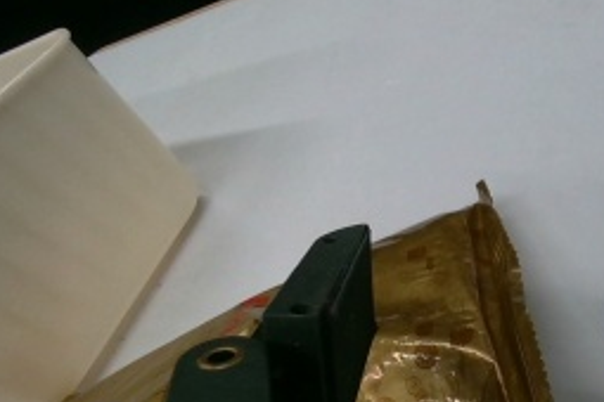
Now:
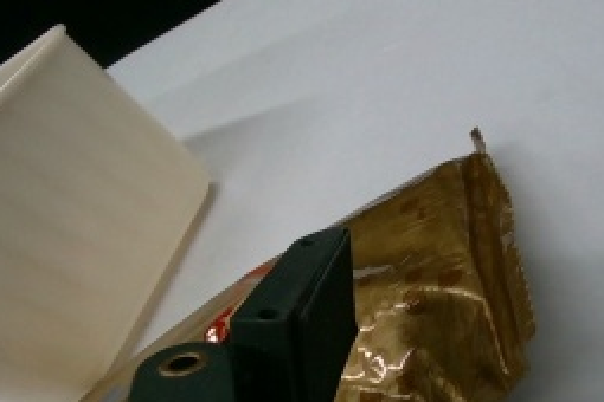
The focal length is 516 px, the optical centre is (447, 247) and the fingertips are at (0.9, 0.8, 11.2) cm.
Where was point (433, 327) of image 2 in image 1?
[442, 383]
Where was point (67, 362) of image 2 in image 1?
[37, 375]
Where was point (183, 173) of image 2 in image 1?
[174, 186]
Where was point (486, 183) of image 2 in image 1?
[492, 237]
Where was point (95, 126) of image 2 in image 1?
[91, 133]
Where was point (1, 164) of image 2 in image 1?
out of view
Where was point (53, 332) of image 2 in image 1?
[26, 343]
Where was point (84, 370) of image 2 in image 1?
[53, 384]
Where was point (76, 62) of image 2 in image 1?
[79, 69]
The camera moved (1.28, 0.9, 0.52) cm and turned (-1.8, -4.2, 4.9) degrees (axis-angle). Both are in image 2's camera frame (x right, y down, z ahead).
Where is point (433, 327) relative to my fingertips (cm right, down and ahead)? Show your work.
Match in image 1: (442, 383)
Lens distortion: small
Corrected for the turn = (442, 383) rotated by (1.8, 4.2, -4.9) degrees = (491, 364)
Disparity in x = 491 - 433 = 58 px
Pixels from centre = 491 - 447 = 44 px
Depth = (focal length * move right - pixels from centre * move ahead) / disparity = (516 * 1.28 - 44 * 0.52) / 58 = (660.48 - 22.88) / 58 = 637.6 / 58 = 11.0 cm
Right of the camera = (x - centre x) * depth / focal length = (433 - 447) * 11.0 / 516 = -0.3 cm
Down from the camera = (y - centre y) * depth / focal length = (327 - 247) * 11.0 / 516 = 1.7 cm
From the fingertips = (right, down, depth) - fingertips = (-0.3, 1.7, 11.0) - (0.9, 0.8, 11.2) = (-1.2, 0.9, -0.2) cm
Is that point where the fingertips would close? yes
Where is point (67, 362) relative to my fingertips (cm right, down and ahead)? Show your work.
Match in image 1: (37, 375)
Lens distortion: small
Corrected for the turn = (37, 375) rotated by (1.8, 4.2, -4.9) degrees = (109, 383)
Disparity in x = 109 - 67 = 42 px
Pixels from centre = 109 - 447 = -338 px
Depth = (focal length * move right - pixels from centre * move ahead) / disparity = (516 * 1.28 - (-338) * 0.52) / 42 = (660.48 - (-175.76)) / 42 = 836.24 / 42 = 19.9 cm
Right of the camera: about -14.8 cm
Down from the camera: about 4.5 cm
From the fingertips = (right, down, depth) - fingertips = (-14.8, 4.5, 19.9) - (0.9, 0.8, 11.2) = (-15.7, 3.7, 8.7) cm
Is that point where the fingertips would close? no
